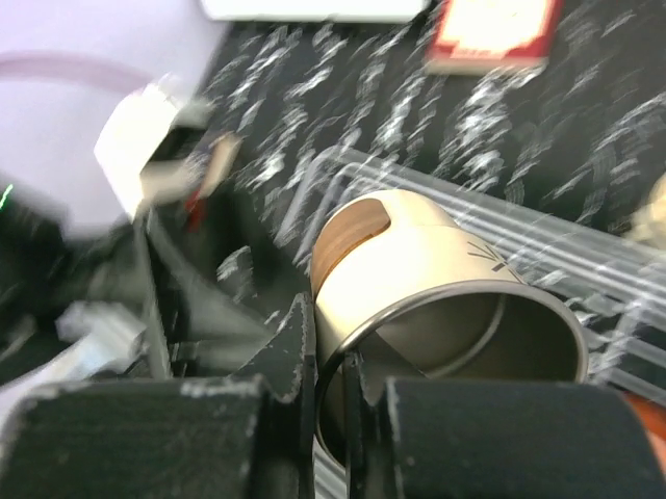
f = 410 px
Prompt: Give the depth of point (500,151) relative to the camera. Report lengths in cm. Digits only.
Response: 46.3

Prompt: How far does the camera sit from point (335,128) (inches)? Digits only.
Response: 22.5

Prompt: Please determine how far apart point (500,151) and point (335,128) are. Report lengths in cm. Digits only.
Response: 22.5

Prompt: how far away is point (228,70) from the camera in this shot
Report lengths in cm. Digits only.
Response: 69.7

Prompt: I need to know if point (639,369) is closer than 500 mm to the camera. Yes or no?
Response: yes

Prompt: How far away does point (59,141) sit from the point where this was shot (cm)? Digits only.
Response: 61.9

